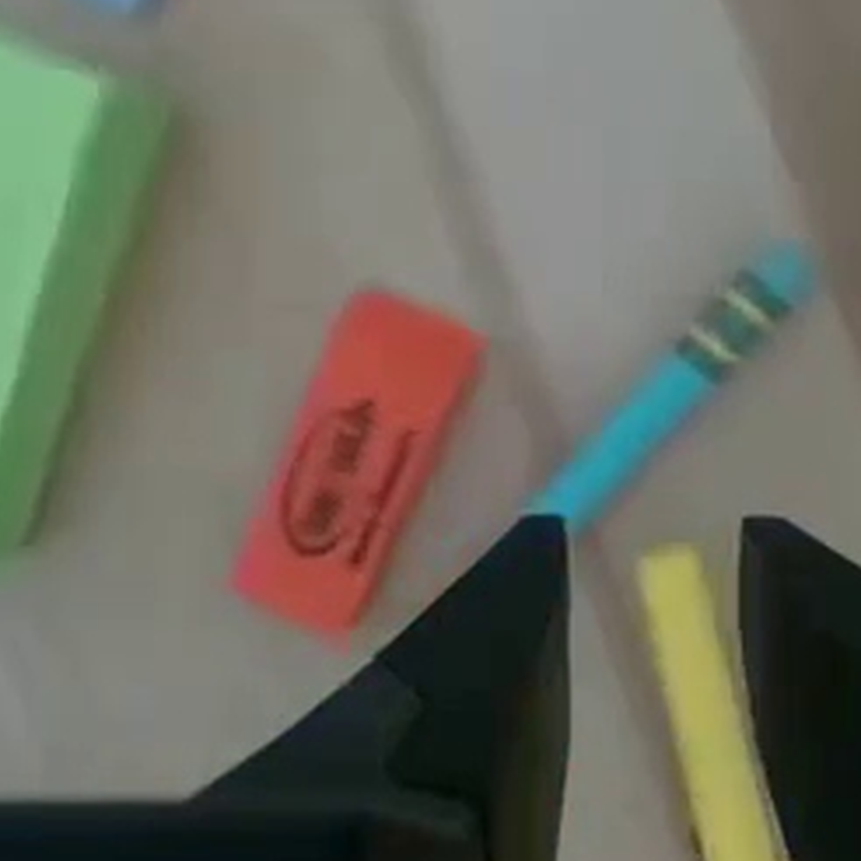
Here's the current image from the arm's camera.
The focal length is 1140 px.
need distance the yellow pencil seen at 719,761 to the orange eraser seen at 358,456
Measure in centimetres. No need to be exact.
Estimated: 7cm.
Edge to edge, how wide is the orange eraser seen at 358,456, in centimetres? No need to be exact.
Best guess: 2cm.
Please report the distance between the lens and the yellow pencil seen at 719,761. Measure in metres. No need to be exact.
Approximately 0.16m.
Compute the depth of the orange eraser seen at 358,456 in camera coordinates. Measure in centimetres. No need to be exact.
About 16cm from the camera.
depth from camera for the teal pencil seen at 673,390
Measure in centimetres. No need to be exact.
16cm, roughly.
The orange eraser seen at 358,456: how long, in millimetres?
It measures roughly 50mm.
